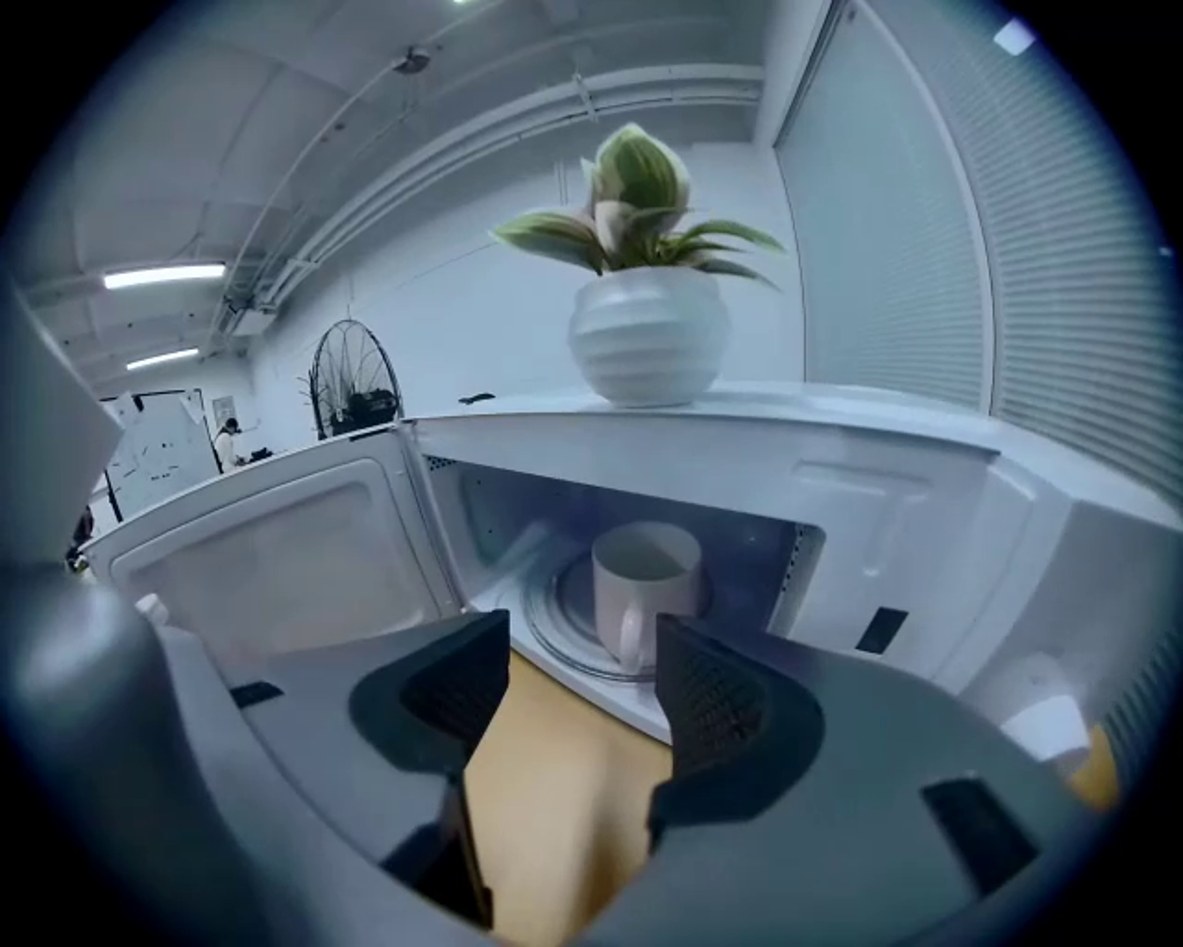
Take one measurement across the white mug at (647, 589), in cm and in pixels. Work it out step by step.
Actual size ≈ 10.6 cm
Edges: (645, 521), (651, 658)
Apparent size = √((651 - 645)² + (658 - 521)²) = 137 px
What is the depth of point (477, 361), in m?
2.03
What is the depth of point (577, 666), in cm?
20.9
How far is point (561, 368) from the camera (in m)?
1.91
